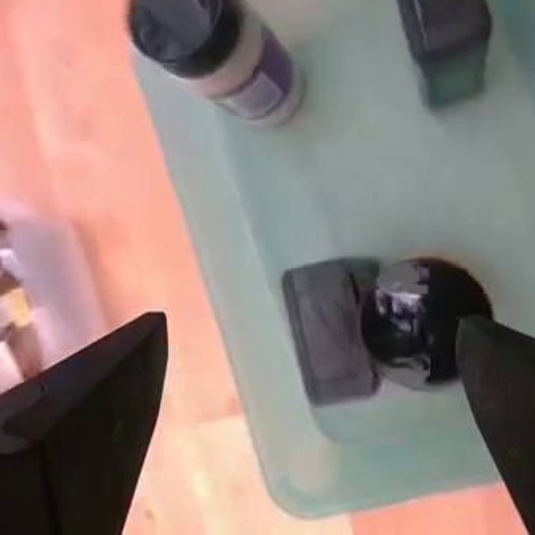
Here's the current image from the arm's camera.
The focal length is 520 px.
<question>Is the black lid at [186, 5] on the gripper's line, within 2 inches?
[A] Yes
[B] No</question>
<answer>[B] No</answer>
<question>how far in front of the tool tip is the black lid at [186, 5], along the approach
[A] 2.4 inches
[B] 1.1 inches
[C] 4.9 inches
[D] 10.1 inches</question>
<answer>[C] 4.9 inches</answer>
